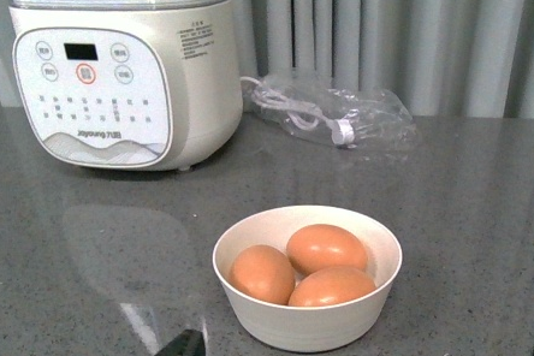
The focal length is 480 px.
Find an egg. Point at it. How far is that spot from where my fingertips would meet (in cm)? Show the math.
Where the fingertips would meet: pixel (358, 343), depth ≈ 10.0 cm
Egg: pixel (337, 284), depth ≈ 27.6 cm
Ahead = object depth − fingertip depth = 27.6 − 10.0 = 17.6 cm
Right of the fingertips ≈ 0.2 cm
Down from the fingertips ≈ 0.5 cm
Total distance = √(ahead² + right² + down²) = √(17.6² + 0.2² + 0.5²) = 17.6 cm
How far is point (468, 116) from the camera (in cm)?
73.0
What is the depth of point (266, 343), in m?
0.297
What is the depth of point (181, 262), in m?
0.374
